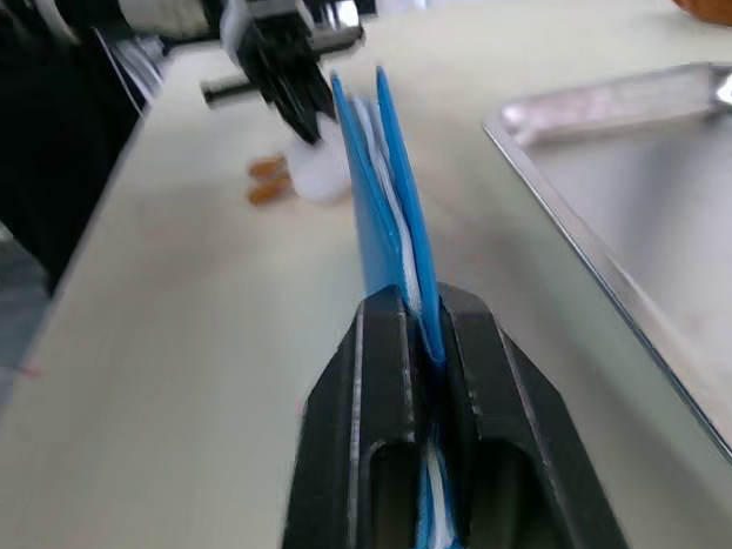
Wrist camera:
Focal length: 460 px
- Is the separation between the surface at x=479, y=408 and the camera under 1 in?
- nope
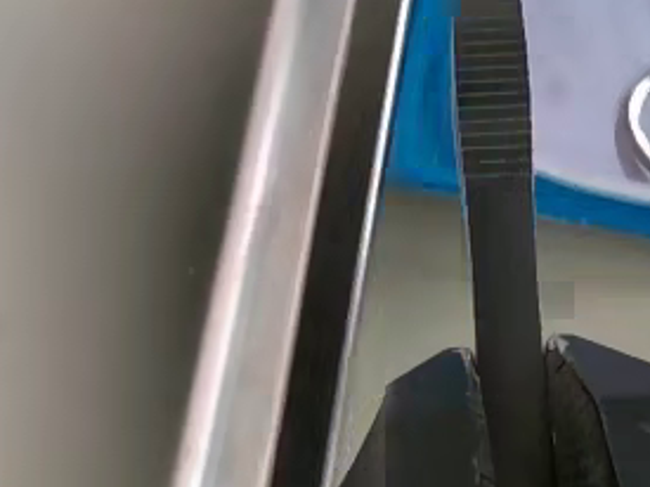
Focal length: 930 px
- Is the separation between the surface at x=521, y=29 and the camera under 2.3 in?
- nope
